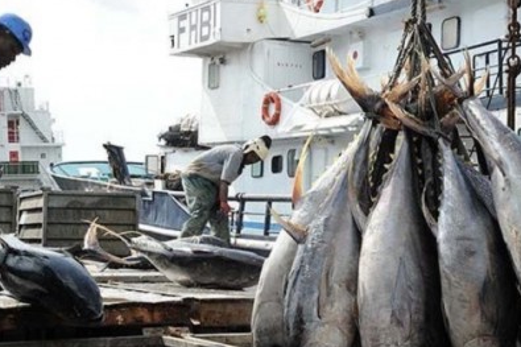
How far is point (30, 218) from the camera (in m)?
10.99
